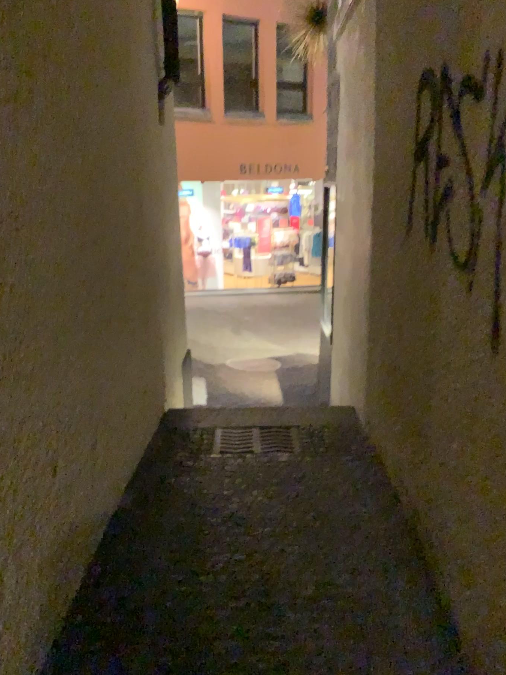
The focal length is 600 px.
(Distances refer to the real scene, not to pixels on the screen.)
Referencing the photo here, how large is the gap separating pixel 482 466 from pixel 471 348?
32cm

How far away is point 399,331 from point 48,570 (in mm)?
1666

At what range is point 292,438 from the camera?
3.64m

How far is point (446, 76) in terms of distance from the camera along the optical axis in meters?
1.82

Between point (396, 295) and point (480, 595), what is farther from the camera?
point (396, 295)

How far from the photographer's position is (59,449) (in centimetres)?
204

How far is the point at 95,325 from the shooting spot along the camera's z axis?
2515 millimetres

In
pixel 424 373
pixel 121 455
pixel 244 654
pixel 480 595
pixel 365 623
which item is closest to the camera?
pixel 480 595

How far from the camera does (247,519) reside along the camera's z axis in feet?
8.85

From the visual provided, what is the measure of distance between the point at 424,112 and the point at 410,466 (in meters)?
1.37

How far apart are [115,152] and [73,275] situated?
0.92 m

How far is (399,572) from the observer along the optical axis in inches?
89.7

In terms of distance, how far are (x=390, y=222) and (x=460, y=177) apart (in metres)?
1.05

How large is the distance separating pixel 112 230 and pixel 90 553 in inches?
55.7

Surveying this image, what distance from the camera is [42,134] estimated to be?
1904mm

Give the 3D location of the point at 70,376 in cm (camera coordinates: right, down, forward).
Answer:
(-66, 14, 217)

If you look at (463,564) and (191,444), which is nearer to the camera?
(463,564)

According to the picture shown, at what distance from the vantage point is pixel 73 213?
2213mm

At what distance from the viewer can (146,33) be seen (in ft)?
11.3

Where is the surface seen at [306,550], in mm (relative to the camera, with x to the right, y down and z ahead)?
(217, 868, 2445)

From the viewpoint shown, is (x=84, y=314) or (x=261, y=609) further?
(x=84, y=314)

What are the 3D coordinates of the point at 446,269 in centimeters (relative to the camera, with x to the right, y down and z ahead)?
(61, -21, 188)

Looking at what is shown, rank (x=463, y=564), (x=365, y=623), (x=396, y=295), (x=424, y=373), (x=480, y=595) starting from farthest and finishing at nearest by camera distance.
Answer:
1. (x=396, y=295)
2. (x=424, y=373)
3. (x=365, y=623)
4. (x=463, y=564)
5. (x=480, y=595)
